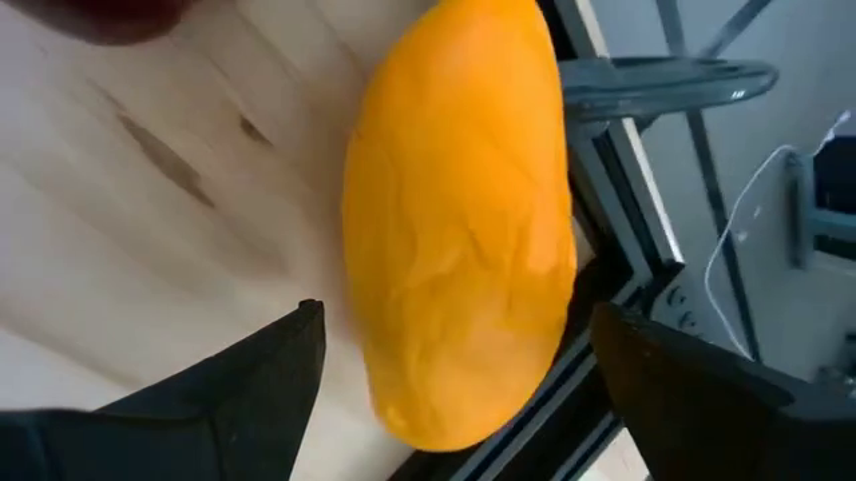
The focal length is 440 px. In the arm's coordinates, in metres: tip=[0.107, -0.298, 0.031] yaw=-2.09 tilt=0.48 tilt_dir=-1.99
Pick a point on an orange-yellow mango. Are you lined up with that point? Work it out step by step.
Orange-yellow mango: pixel (455, 229)
Spot straight below the gripper: (467, 318)
Offset right in the picture ≈ -0.009 m
Offset up in the picture ≈ 0.026 m
Picture right, in the arm's axes = (cos(yaw), sin(yaw)) = (cos(-2.09), sin(-2.09)) = (-0.496, -0.868)
Picture up, in the arm's axes = (-sin(yaw), cos(yaw)) = (0.868, -0.496)
Move = offset right × picture right + offset up × picture up = -0.009 × (-0.496, -0.868) + 0.026 × (0.868, -0.496) = (0.027, -0.005) m
Target = tip + move = (0.107, -0.298) + (0.027, -0.005) = (0.134, -0.303) m
Distance to move = √(0.027² + (-0.005)²) = 0.027 m
Lined up (within 0.02 m)? 0.027 ≥ 0.02, so no
